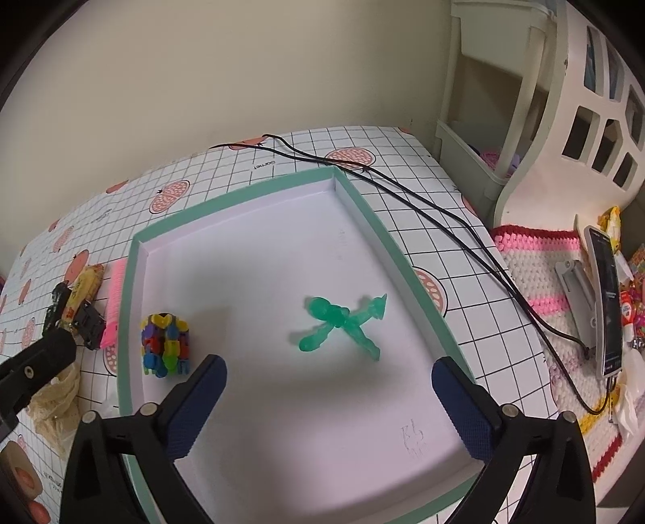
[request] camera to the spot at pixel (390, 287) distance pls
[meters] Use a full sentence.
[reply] From where the picture was taken, the spot at pixel (390, 287) is about 0.19 meters away.
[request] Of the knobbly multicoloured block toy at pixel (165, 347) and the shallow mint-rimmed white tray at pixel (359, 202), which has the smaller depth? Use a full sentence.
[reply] Between the knobbly multicoloured block toy at pixel (165, 347) and the shallow mint-rimmed white tray at pixel (359, 202), the one more in the foreground is the knobbly multicoloured block toy.
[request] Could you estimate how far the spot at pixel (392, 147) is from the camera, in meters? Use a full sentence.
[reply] The camera is separated from the spot at pixel (392, 147) by 0.32 meters.
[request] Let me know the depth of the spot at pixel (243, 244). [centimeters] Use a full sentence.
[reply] The z-distance from the camera to the spot at pixel (243, 244) is 22 centimeters.
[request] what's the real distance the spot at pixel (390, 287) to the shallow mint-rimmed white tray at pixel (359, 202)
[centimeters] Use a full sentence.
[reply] The 3D distance between the spot at pixel (390, 287) and the shallow mint-rimmed white tray at pixel (359, 202) comes to 8 centimeters.
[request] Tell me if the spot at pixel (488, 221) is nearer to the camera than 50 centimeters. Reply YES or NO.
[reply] YES
